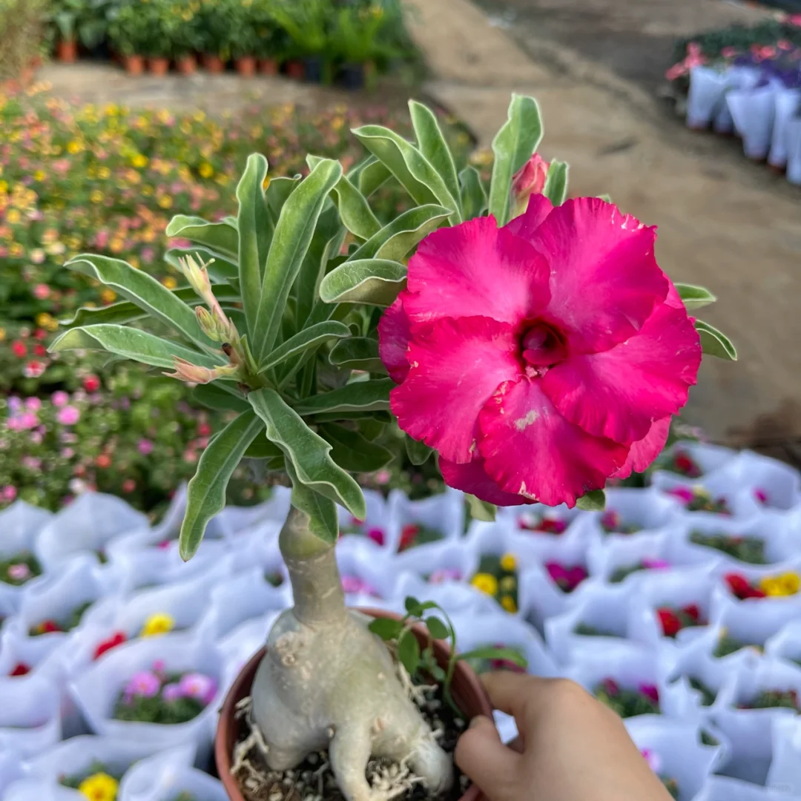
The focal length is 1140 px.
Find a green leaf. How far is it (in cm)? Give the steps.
Position in the image: (291, 251)
Edges: (254, 353), (326, 159)
Size in the image = √((326 - 254)² + (353 - 159)²) = 207 px
Actual size ≈ 6.2 cm
Distance = focal length · actual size / size in the image = 1140 · 6.2 / 207 = 34.1 cm
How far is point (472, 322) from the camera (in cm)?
27.0
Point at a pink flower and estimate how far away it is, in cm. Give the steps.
Position in the image: (540, 351)
Edges: (396, 413), (677, 293)
Size in the image = √((677 - 396)² + (413 - 293)²) = 306 px
Actual size ≈ 7.3 cm
Distance = focal length · actual size / size in the image = 1140 · 7.3 / 306 = 27.2 cm
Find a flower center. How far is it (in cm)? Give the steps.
Position in the image: (543, 345)
Edges: (526, 329), (561, 360)
Size in the image = √((561 - 526)² + (360 - 329)²) = 47 px
Actual size ≈ 1.2 cm
Distance = focal length · actual size / size in the image = 1140 · 1.2 / 47 = 29.1 cm
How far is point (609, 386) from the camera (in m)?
0.272
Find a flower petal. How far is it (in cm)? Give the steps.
Position in the image: (629, 379)
Edges: (564, 416), (699, 340)
Size in the image = √((699 - 564)² + (416 - 340)²) = 155 px
Actual size ≈ 3.7 cm
Distance = focal length · actual size / size in the image = 1140 · 3.7 / 155 = 27.2 cm
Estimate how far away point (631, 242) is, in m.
0.272
